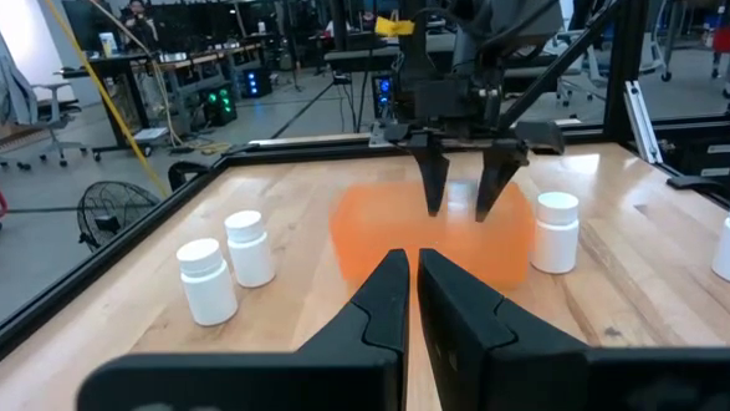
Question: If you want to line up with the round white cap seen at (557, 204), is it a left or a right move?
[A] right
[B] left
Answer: [A]

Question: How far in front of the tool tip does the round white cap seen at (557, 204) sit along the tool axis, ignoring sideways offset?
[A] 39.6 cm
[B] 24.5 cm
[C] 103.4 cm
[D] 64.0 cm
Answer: [B]

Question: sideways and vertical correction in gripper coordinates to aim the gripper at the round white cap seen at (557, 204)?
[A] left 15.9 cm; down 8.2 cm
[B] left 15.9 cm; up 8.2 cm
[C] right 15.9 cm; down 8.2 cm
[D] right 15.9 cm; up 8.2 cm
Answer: [C]

